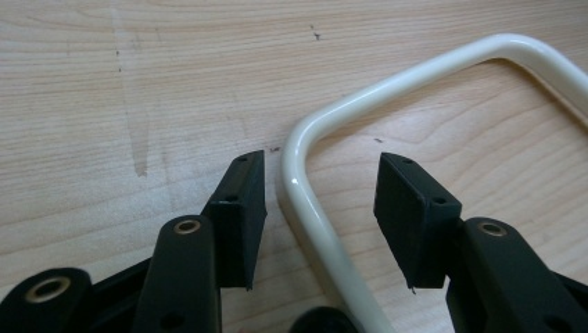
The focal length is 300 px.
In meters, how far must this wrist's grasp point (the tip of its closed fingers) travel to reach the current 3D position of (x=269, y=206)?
0.02

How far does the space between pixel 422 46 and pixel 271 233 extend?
0.429ft

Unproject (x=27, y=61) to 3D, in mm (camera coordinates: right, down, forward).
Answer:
(-121, -48, 135)

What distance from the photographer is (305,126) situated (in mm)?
120

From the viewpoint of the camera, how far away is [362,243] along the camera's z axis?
0.12 m

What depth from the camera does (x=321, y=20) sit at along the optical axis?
164mm

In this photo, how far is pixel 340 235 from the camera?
0.12 metres

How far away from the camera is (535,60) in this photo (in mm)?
151

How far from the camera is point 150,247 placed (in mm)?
111

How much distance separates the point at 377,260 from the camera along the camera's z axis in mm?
117

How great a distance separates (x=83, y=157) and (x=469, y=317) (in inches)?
5.52

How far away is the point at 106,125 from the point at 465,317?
0.14m

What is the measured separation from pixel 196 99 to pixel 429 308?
12.9 cm

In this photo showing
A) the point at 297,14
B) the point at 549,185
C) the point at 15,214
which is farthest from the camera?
the point at 297,14

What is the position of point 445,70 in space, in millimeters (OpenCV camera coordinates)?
(74, -47, 146)

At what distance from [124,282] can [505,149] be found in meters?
0.16

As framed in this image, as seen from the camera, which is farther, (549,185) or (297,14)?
(297,14)

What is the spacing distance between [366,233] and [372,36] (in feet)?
0.35

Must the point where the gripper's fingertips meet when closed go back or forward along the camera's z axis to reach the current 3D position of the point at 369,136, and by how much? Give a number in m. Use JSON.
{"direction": "forward", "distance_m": 0.025}

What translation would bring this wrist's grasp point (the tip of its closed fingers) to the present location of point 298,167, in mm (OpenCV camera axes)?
(-8, -7, 1)

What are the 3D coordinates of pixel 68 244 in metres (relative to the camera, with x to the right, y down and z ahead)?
(-0.082, 0.028, 0.108)

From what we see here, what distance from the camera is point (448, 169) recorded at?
0.448 feet

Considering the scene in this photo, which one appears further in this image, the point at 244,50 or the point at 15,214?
the point at 244,50

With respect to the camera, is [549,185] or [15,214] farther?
[549,185]

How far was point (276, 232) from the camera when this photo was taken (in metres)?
0.12

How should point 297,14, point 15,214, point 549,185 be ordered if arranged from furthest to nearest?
1. point 297,14
2. point 549,185
3. point 15,214

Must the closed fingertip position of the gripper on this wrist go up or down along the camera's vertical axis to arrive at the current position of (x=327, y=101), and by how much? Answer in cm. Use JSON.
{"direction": "up", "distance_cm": 3.8}
